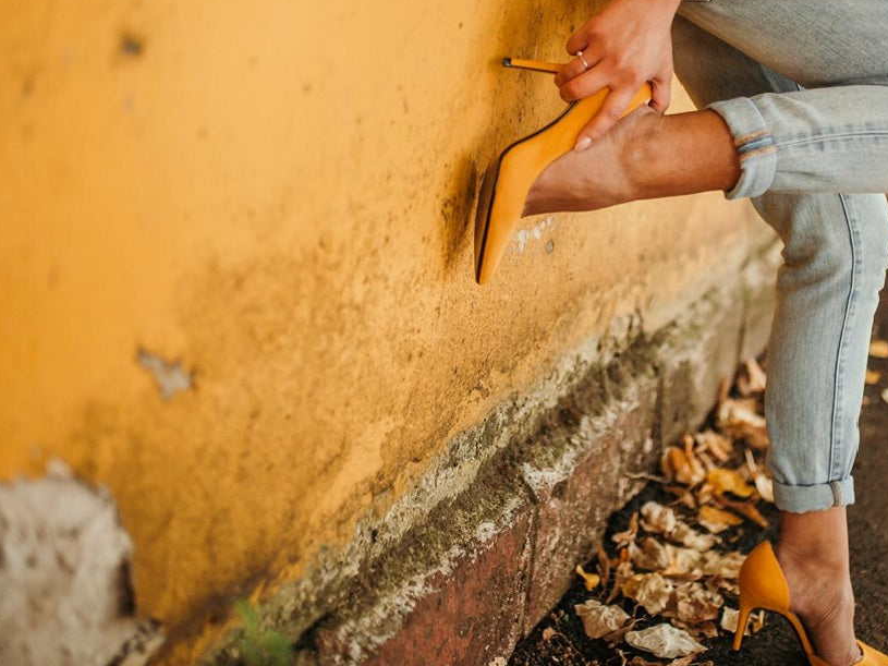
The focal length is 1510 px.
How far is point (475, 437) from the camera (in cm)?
182.6
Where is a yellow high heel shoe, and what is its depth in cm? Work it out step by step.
Position in the image: (528, 168)
Endpoints: (476, 273), (601, 89)
Size in pixels = sqrt((601 - 476)**2 + (273 - 89)**2) = 222 px
Real size ~ 23.5 cm
Depth = focal length * real size / size in pixels = 1510 * 23.5 / 222 = 159.8 cm
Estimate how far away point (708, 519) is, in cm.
222.8
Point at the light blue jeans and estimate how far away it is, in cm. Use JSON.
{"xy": [830, 122], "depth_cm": 162.0}
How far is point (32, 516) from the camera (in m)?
1.25
